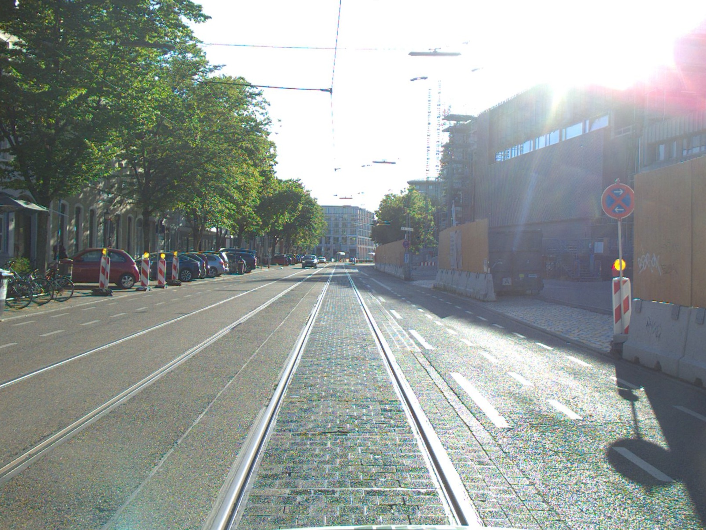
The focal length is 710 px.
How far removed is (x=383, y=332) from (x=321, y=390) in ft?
21.7

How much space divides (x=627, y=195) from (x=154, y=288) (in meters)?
21.9

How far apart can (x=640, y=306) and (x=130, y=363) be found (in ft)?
26.9

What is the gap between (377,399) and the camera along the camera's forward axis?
7.70 metres

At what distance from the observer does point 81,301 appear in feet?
72.0

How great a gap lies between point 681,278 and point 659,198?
1440mm

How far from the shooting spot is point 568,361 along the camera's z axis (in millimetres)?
11369

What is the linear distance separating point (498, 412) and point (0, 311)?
13039mm

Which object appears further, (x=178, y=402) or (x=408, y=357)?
(x=408, y=357)

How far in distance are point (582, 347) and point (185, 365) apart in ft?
24.8

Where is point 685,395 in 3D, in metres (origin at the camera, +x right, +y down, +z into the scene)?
(4.13, 1.55, 8.76)

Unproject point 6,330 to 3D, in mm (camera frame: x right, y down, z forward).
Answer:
(-6877, 1228, 14354)

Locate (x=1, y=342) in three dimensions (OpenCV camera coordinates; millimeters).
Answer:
(-5900, 1250, 12153)

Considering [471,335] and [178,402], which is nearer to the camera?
[178,402]

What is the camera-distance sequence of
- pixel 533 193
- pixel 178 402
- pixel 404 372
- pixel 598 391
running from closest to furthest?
1. pixel 178 402
2. pixel 598 391
3. pixel 404 372
4. pixel 533 193

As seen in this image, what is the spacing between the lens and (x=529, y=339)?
1435 centimetres

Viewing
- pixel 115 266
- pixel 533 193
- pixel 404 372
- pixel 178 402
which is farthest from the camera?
pixel 533 193

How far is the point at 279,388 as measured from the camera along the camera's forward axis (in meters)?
8.31

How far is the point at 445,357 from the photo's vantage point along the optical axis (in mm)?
11244

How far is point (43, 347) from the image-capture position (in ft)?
37.7

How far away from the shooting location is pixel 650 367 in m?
11.1

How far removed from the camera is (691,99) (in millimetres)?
56927

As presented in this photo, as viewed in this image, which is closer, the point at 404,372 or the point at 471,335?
the point at 404,372
